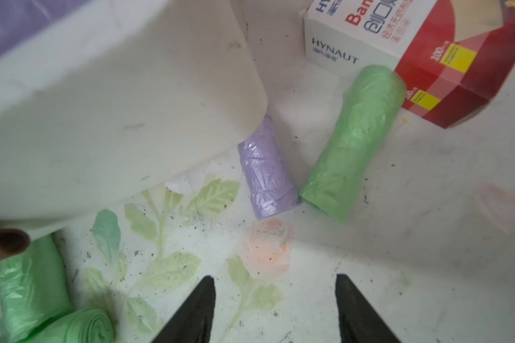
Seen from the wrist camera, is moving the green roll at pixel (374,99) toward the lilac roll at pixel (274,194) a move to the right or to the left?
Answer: left
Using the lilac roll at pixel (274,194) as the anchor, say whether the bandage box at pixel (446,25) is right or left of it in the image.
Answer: right
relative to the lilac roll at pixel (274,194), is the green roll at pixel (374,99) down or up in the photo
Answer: up
